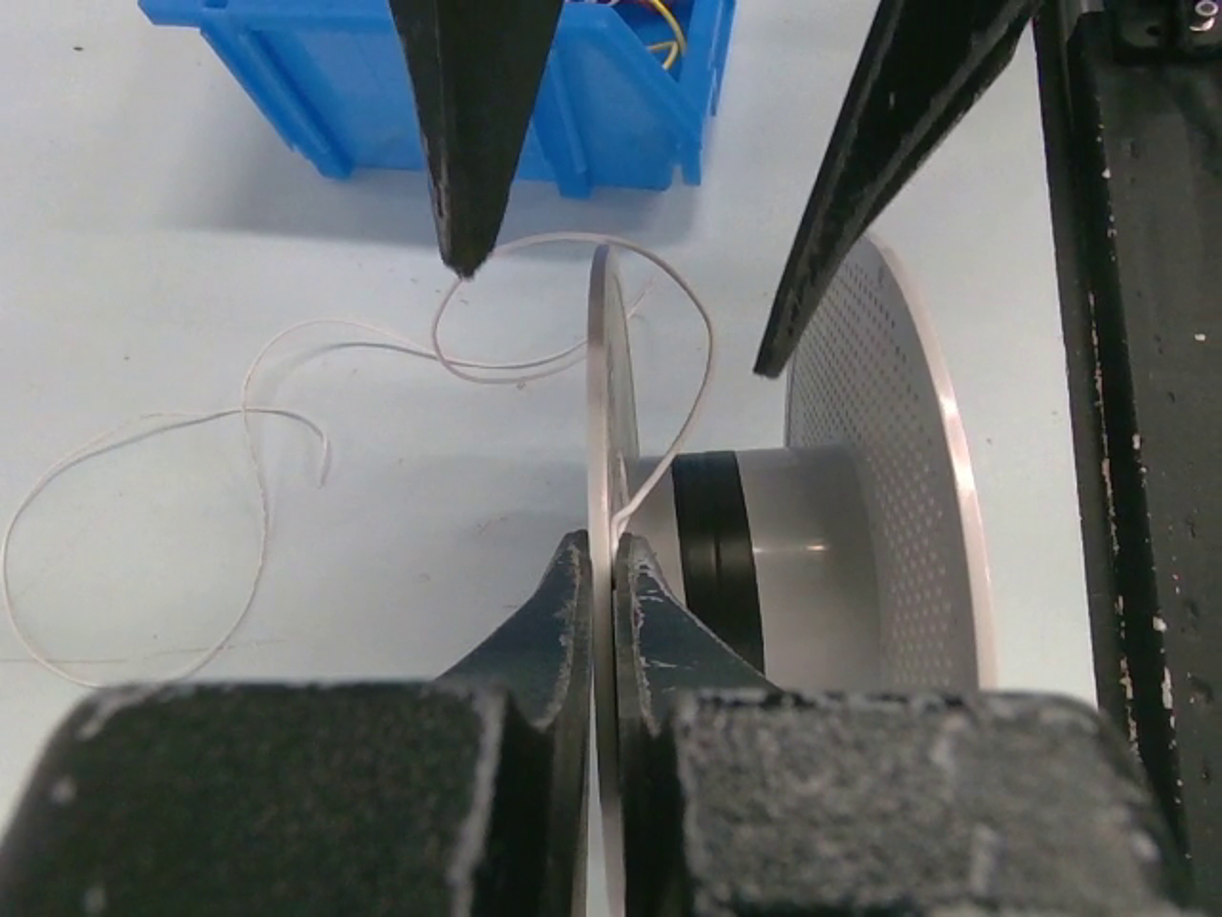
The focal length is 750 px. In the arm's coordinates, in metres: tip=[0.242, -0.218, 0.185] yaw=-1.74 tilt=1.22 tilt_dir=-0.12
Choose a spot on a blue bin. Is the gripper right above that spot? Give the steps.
Blue bin: pixel (287, 77)
Going straight down, the gripper lands at: (608, 552)
Gap right in the picture ≈ -0.163 m
Gap up in the picture ≈ 0.249 m
Picture right, in the arm's axes = (cos(yaw), sin(yaw)) = (cos(-1.74), sin(-1.74)) = (-0.168, -0.986)
Picture up, in the arm's axes = (-sin(yaw), cos(yaw)) = (0.986, -0.168)
Move = gap right * picture right + gap up * picture up = -0.163 * (-0.168, -0.986) + 0.249 * (0.986, -0.168) = (0.273, 0.119) m
Goal = tip + move = (0.242, -0.218) + (0.273, 0.119) = (0.515, -0.099) m
Length of the move = sqrt(0.273^2 + 0.119^2) = 0.298 m
Lined up (within 0.02 m)? 0.298 >= 0.02, so no
